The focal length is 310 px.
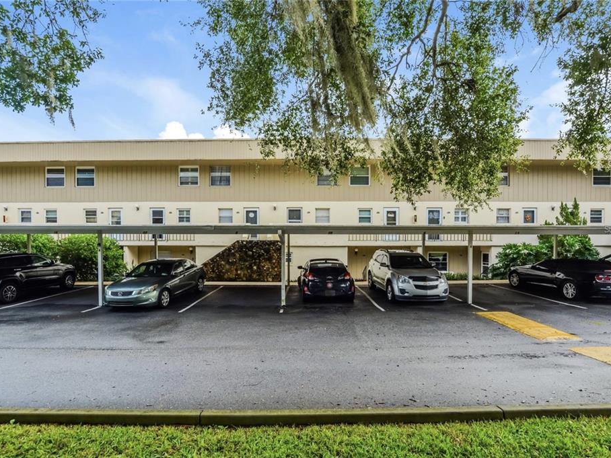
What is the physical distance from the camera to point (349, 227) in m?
10.3

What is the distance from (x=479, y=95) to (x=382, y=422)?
827cm

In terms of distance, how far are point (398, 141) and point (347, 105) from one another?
2.72 m

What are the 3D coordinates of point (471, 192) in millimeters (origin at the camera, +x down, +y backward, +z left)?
(-1295, -11252, -5887)

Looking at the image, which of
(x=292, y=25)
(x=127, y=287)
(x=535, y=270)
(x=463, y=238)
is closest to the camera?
(x=292, y=25)

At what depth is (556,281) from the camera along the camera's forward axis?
11.2m

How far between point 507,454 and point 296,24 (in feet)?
20.6

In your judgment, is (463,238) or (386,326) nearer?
(386,326)

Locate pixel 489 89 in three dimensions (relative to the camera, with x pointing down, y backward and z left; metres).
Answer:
(-3.78, -8.54, -4.95)

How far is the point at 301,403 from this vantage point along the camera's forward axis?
3.92 metres

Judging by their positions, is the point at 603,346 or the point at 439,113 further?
the point at 439,113

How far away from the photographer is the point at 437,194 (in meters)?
18.2

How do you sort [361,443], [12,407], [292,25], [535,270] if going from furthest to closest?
[535,270]
[292,25]
[12,407]
[361,443]

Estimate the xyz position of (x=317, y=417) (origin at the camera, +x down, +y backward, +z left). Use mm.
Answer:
(2128, -3520, -128)

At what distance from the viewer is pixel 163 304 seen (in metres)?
9.60

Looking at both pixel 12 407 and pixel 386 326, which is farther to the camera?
pixel 386 326

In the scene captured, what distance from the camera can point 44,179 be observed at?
18.3 metres

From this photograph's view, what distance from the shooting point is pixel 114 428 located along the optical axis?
332cm

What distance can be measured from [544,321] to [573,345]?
202 cm

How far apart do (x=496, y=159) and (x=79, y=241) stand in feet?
58.3

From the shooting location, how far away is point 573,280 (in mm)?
10670

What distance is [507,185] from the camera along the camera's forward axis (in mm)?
18408

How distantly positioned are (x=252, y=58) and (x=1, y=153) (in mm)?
18983
